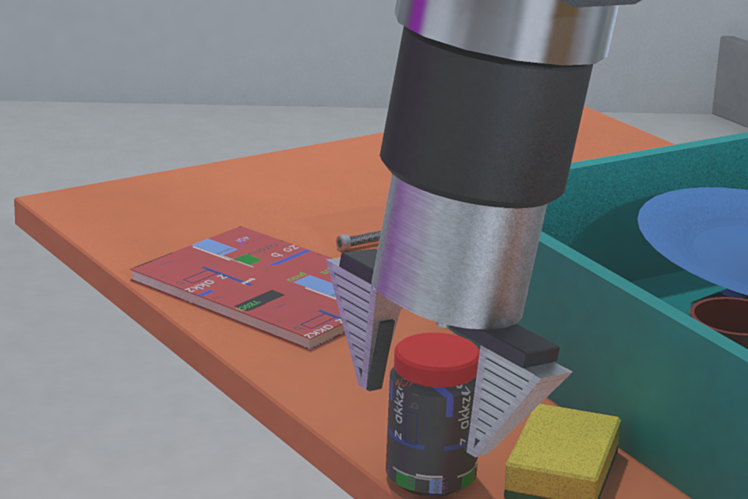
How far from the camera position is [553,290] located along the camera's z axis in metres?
1.324

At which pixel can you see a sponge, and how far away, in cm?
[562, 454], 121.3 cm

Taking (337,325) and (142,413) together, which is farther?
(142,413)

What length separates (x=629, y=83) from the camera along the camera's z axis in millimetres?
4599

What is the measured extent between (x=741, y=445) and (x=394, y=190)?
0.615 metres

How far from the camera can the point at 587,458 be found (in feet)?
3.971

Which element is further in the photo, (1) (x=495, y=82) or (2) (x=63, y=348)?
(2) (x=63, y=348)

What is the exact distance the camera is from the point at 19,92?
178.31 inches

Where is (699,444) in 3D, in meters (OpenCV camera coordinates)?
(0.221, 0.132, 1.203)

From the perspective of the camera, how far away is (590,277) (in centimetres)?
128.0

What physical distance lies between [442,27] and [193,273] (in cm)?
97.3

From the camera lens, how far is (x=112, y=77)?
4526mm

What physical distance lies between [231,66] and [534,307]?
3.259 metres

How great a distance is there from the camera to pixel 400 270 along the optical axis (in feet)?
2.019

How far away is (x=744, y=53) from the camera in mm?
4502

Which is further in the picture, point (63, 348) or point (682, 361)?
point (63, 348)

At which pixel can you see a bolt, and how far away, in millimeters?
[356,240], 1612 millimeters

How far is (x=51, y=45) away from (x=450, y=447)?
3.469 metres

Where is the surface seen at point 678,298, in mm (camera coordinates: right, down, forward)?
(263, 42, 1533)
